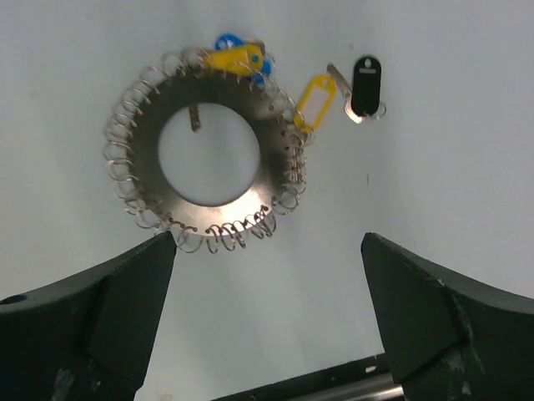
If the camera had to dodge the black-tagged key located at (368,68), which way should it dodge, left or right?
1) right 2) left
2)
If you stood in front of the camera looking at it, would the black-tagged key located at (368,68) be on your right?
1) yes 2) no
2)
